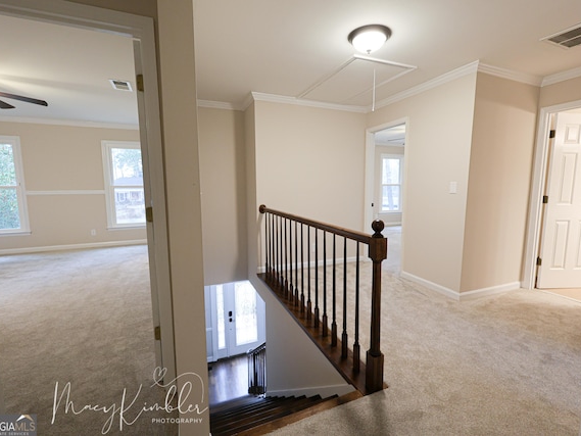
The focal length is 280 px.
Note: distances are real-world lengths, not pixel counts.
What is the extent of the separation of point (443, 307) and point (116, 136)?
6153 mm

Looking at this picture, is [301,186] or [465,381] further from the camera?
[301,186]

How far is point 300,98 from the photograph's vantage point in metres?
3.67

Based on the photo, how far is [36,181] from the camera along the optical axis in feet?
16.7

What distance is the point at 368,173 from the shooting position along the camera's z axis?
13.6 feet

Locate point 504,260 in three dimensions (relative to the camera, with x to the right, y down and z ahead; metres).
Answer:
(2.38, 0.47, 3.04)

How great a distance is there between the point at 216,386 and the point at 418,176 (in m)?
5.13

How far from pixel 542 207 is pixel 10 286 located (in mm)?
6264

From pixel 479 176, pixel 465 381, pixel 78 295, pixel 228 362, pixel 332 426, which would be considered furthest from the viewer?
pixel 228 362

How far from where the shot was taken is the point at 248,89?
11.1ft

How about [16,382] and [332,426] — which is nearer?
[332,426]

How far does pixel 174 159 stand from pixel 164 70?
396 millimetres

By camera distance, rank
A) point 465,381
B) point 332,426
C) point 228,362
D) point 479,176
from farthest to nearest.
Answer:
1. point 228,362
2. point 479,176
3. point 465,381
4. point 332,426

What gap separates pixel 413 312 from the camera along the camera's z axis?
2591mm

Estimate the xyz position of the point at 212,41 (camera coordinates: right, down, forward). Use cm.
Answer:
(-62, -143, 228)

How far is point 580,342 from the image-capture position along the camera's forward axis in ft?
6.82

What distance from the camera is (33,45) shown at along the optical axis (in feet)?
7.92

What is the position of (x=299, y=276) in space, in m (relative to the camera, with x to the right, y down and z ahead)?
(0.13, 0.76, 3.66)

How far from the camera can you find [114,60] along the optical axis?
8.92 ft

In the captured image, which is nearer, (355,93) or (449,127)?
(449,127)

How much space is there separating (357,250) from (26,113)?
5871 mm

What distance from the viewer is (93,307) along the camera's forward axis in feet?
9.59

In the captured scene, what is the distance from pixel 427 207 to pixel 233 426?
2.83 m
